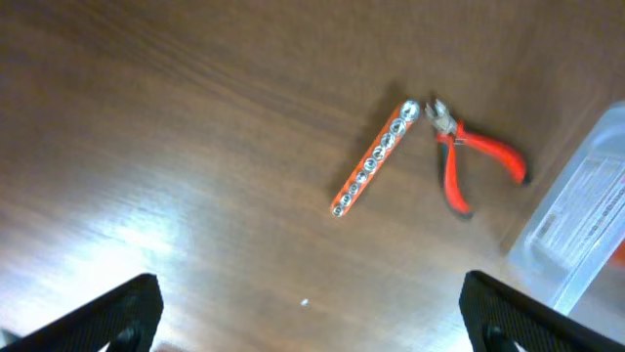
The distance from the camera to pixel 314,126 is 30.0 cm.
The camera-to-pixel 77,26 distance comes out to 31.6 cm.
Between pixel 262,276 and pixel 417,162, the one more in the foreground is pixel 417,162.
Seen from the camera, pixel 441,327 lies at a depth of 32.1 cm.
